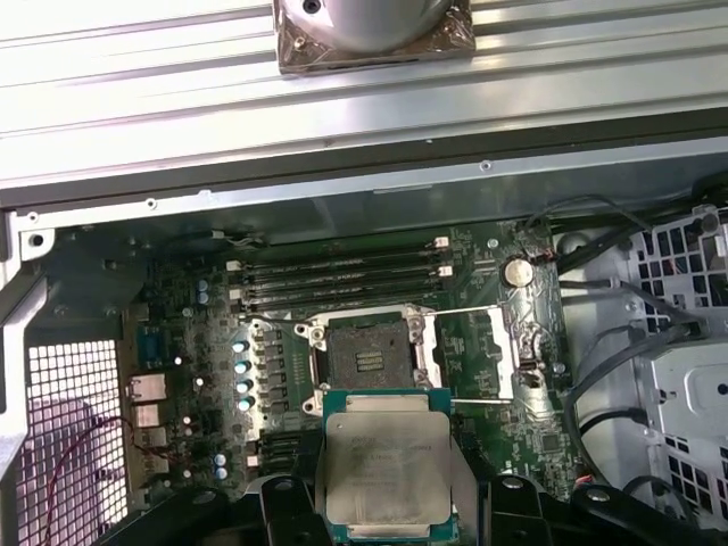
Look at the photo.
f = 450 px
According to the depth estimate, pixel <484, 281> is 328 mm from the camera.
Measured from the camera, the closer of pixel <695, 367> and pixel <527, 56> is pixel <695, 367>.
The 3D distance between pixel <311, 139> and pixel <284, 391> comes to 198 mm.
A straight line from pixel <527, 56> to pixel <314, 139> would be 186 mm long.
